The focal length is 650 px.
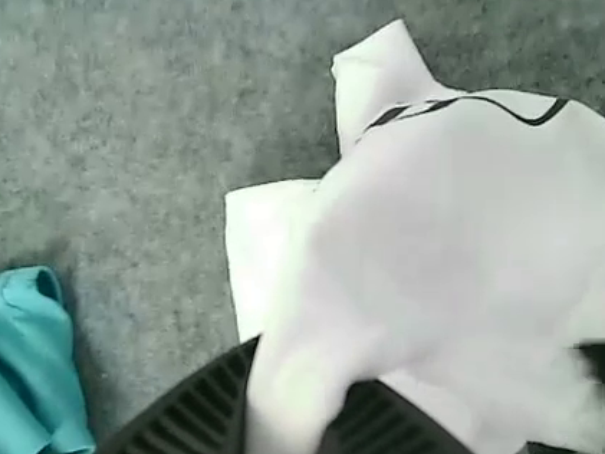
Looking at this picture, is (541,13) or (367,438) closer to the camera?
(367,438)

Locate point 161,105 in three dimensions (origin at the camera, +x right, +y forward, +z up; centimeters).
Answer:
(-5.6, 26.3, 4.8)

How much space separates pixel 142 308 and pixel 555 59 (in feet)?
0.63

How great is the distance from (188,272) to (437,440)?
0.577ft

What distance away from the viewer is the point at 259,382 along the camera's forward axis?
118mm

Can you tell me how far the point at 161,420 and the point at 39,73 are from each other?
0.20 metres

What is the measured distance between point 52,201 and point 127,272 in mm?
41

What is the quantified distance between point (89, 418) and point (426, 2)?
0.698ft

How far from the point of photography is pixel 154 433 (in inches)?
3.96

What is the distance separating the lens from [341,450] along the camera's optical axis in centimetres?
10.3

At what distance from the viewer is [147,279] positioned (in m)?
0.26

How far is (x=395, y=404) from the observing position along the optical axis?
109 mm

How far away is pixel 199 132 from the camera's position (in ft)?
0.86

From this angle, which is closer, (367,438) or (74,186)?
(367,438)

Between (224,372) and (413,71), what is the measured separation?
15.9 centimetres

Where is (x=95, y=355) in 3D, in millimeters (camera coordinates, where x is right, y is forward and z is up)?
(-82, 261, -51)

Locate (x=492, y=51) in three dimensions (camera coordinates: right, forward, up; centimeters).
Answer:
(7.5, 25.7, 7.0)

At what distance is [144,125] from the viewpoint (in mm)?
263

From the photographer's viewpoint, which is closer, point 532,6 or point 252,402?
point 252,402

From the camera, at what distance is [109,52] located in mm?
265

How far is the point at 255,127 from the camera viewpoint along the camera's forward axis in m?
0.26
